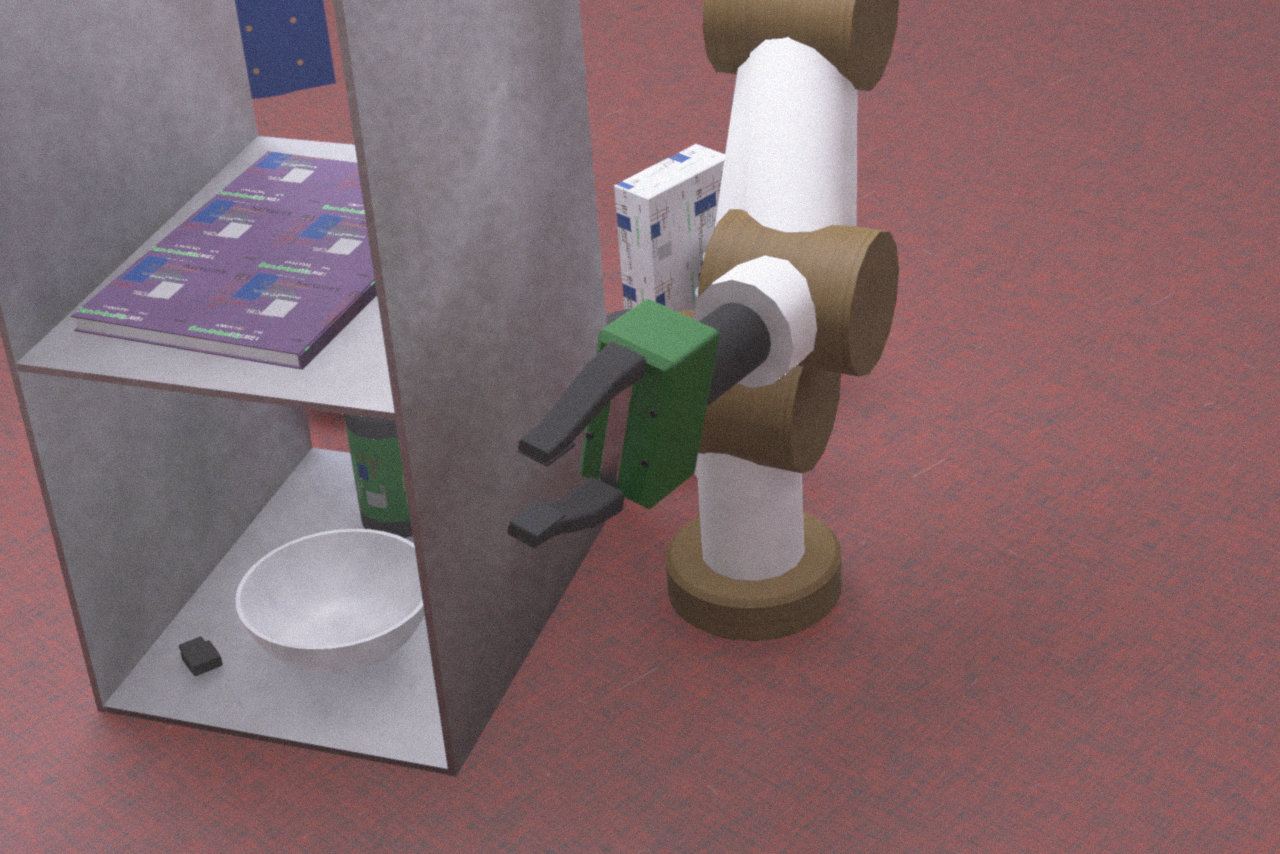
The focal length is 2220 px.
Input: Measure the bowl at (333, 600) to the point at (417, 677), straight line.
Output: ~0.10 metres
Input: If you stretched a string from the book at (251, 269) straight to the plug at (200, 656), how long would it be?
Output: ~0.28 metres
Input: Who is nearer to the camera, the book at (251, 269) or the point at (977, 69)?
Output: the book at (251, 269)
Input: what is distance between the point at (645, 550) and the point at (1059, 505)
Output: ~0.30 metres
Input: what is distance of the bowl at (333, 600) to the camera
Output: ~1.54 metres
